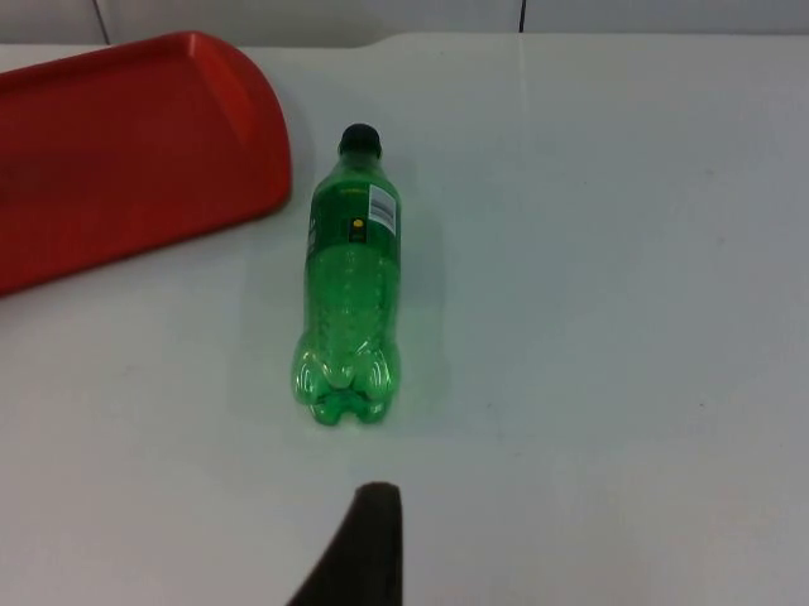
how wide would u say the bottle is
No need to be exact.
around 58mm
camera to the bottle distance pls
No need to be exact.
around 426mm
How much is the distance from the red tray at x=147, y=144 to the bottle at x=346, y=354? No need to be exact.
around 306mm
